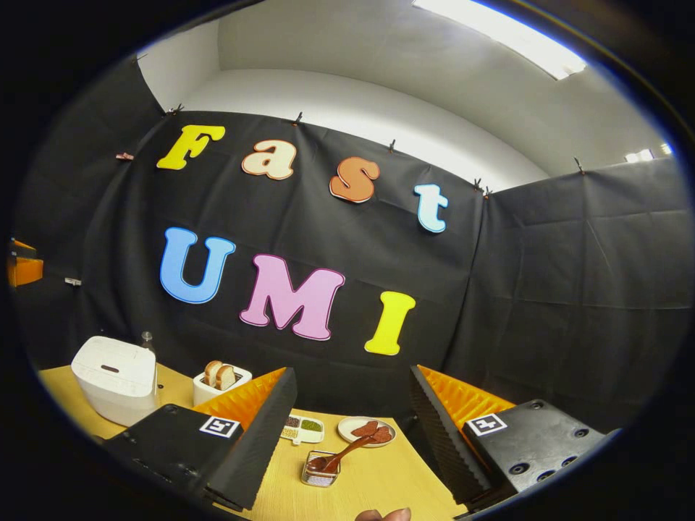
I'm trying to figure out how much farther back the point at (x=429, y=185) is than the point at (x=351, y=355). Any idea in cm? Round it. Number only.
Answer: 29
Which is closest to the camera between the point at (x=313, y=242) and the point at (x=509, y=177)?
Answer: point at (x=313, y=242)
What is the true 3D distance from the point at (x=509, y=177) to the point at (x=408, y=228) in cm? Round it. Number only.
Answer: 180
